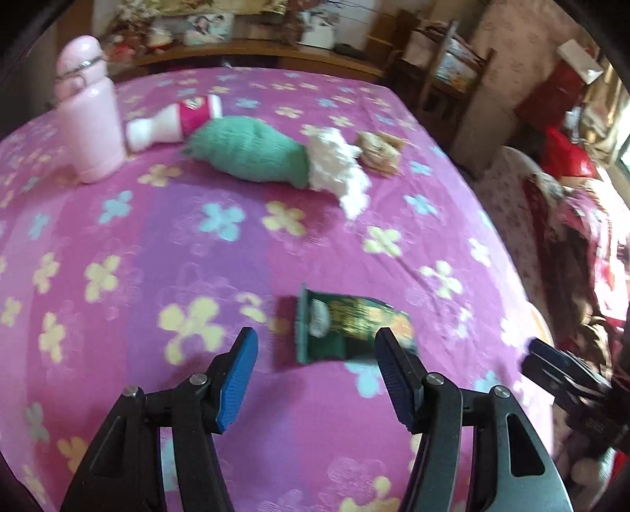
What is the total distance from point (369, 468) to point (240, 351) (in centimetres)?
11.7

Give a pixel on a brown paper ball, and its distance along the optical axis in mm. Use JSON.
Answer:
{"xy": [377, 152], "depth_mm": 242}

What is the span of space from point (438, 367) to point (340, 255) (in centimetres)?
12.1

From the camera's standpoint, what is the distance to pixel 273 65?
875 millimetres

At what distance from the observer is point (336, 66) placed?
90.7cm

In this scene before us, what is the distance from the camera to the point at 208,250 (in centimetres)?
16.6

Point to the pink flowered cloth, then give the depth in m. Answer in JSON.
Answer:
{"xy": [157, 244], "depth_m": 0.157}

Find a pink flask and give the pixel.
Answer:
(92,114)

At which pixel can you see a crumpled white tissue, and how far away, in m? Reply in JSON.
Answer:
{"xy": [339, 171], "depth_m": 0.182}

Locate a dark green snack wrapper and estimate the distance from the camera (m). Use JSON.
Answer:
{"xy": [348, 329], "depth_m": 0.140}

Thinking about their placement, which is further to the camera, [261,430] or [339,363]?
[339,363]

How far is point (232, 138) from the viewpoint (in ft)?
0.567

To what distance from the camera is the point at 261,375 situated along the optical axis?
13.4cm

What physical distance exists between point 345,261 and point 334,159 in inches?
3.25

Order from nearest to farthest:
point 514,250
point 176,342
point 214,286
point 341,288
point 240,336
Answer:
point 240,336, point 176,342, point 214,286, point 341,288, point 514,250

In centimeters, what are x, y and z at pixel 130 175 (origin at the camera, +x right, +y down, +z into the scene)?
(-19.0, -9.8, 18.2)

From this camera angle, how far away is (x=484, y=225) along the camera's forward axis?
284 millimetres

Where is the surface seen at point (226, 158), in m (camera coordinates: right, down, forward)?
(-0.074, -0.095, 0.178)

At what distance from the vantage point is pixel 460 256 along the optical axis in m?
0.231

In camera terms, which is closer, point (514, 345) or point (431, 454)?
point (431, 454)

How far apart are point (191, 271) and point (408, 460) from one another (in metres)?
0.205

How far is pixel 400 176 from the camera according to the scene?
27.5cm
